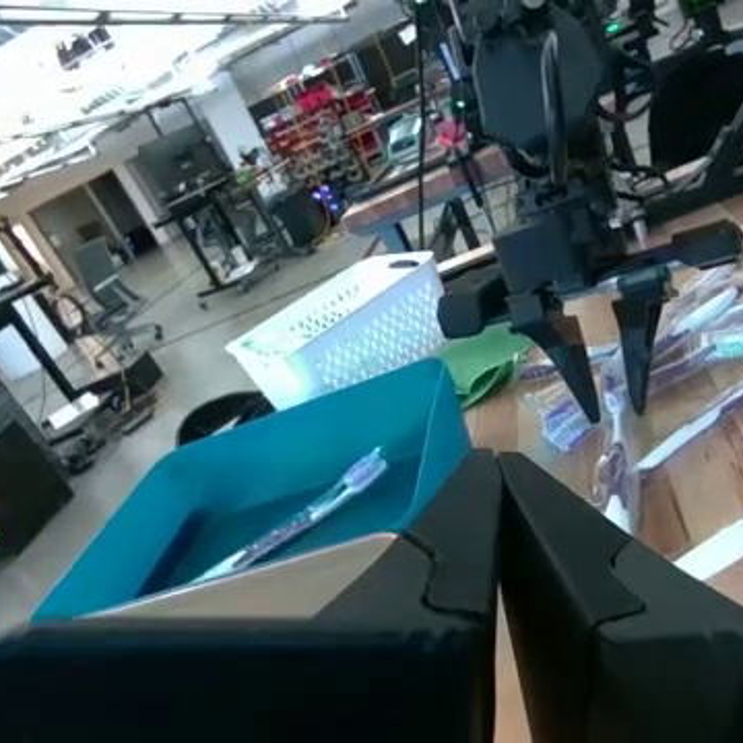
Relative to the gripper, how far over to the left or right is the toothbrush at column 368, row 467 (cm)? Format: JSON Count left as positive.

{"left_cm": 6.3}

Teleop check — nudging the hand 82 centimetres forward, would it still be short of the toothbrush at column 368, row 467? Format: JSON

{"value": false}

